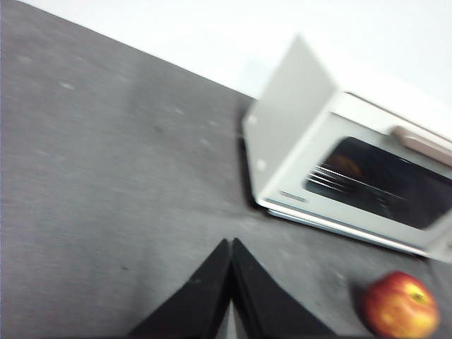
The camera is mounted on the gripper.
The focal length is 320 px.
Distance of the apple from the gripper fingertips? A rough figure will do.
31cm
